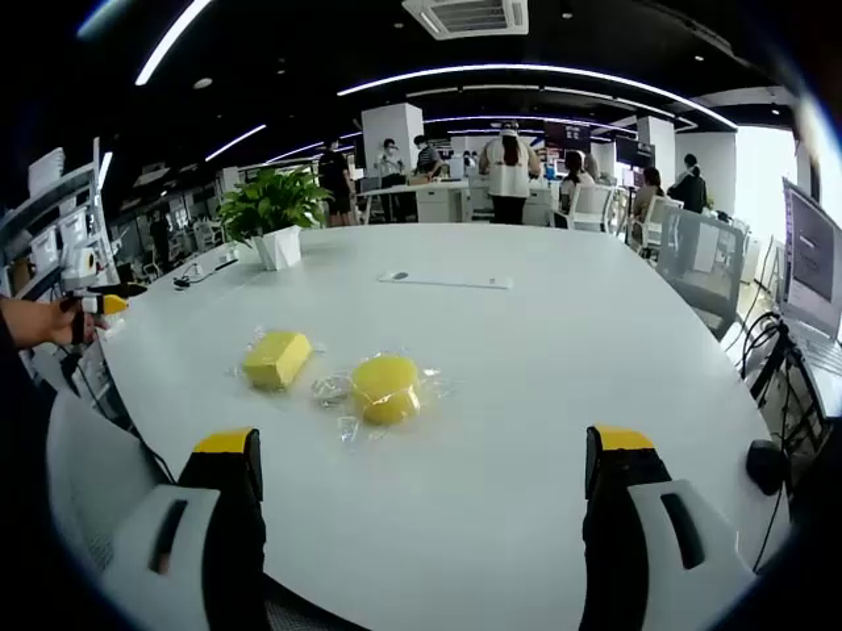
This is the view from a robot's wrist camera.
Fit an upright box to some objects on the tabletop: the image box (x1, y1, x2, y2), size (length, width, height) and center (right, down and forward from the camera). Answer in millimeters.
round yellow sponge: [351, 355, 420, 425]; [71, 63, 37]; [-38, 85, 300] mm

